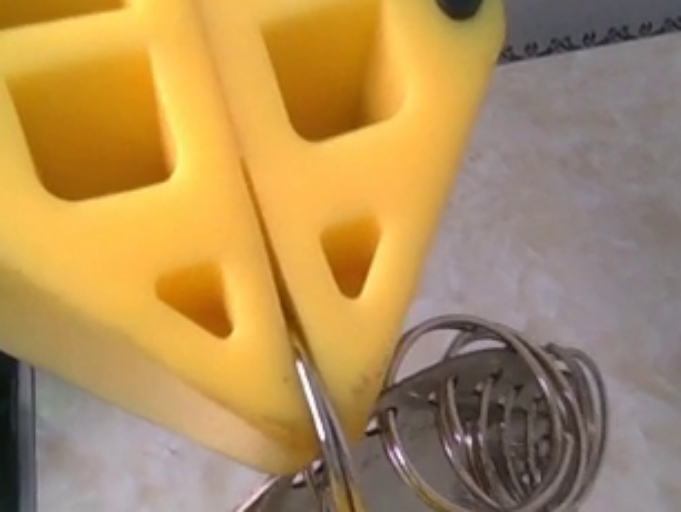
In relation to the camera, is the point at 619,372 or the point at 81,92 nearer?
the point at 81,92

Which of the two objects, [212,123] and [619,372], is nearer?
[212,123]

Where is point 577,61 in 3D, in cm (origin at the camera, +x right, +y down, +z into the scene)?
(20.4, -16.7, 75.4)

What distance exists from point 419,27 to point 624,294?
0.525m

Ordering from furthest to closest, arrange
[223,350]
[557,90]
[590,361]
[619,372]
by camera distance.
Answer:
[557,90]
[619,372]
[590,361]
[223,350]

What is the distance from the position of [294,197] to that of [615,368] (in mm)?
490

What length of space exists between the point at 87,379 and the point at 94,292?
0.018 meters

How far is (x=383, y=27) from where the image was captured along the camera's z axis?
0.242 feet

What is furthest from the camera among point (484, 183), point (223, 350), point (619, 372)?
point (484, 183)

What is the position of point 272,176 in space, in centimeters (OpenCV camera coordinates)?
(-0.5, -0.6, 6.9)

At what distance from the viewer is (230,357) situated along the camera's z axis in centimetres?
6.6

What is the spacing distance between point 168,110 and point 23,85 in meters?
0.011

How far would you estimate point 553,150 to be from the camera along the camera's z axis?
67.1cm

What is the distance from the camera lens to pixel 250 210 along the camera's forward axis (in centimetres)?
6.8

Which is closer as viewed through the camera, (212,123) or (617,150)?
(212,123)

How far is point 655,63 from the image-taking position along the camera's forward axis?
2.446ft

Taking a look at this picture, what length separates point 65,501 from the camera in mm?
480

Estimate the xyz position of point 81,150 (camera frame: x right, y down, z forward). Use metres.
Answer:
(-0.021, -0.009, 0.073)

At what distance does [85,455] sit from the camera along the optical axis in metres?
0.501

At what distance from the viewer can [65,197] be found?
76 mm

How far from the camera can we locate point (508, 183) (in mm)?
647
